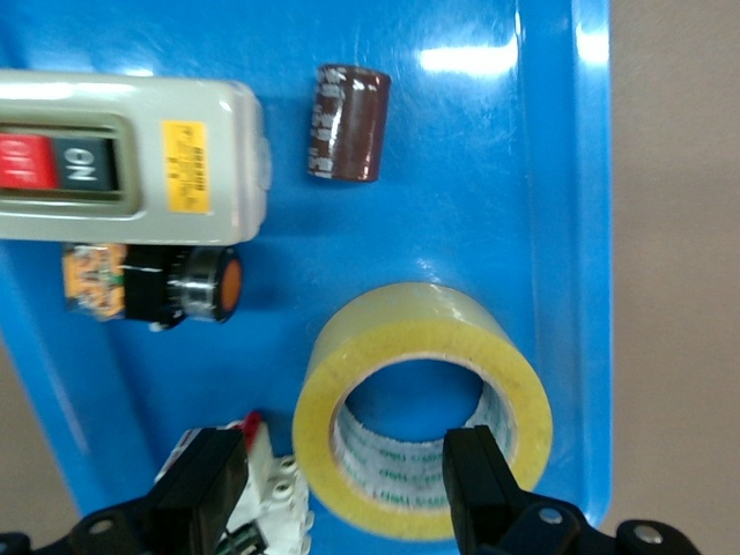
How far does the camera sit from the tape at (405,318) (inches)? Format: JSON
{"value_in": 7.1}
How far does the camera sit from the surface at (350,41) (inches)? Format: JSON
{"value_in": 7.4}
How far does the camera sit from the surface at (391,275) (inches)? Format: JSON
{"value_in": 8.6}
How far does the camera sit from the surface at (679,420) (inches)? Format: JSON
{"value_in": 9.8}
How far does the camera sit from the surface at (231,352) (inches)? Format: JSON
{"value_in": 8.9}
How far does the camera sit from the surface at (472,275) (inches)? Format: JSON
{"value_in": 8.6}
